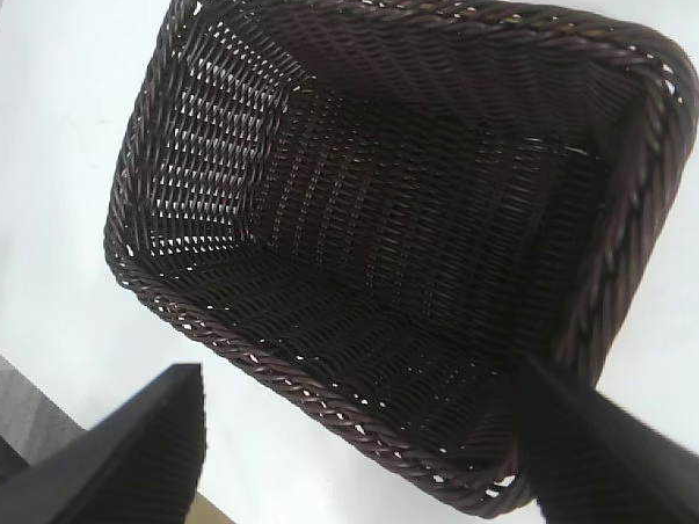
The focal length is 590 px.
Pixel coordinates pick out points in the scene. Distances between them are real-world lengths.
the spot at <94, 116>–the spot at <497, 353> distance:
0.423 metres
the spot at <572, 107> depth:
0.271 metres
depth reading for the spot at <497, 353>:
0.319 metres
nearest to cam (the spot at <48, 213>|the spot at <526, 380>):
the spot at <526, 380>
camera distance difference the spot at <565, 6> vs the spot at <638, 356>:
0.046 metres
depth reading for the spot at <94, 116>:
0.542 metres
the spot at <565, 6> to the spot at <526, 380> straight line:
0.297 metres
